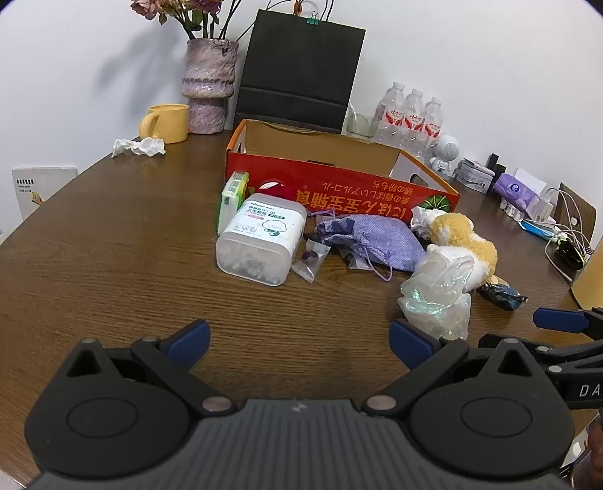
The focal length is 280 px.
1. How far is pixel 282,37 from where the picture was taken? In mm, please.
485 mm
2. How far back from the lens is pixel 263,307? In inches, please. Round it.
9 in
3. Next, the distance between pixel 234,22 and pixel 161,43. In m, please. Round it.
0.21 m
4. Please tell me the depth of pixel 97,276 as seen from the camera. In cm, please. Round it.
20 cm
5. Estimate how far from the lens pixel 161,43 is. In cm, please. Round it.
53 cm
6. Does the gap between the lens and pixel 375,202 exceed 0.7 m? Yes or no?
no
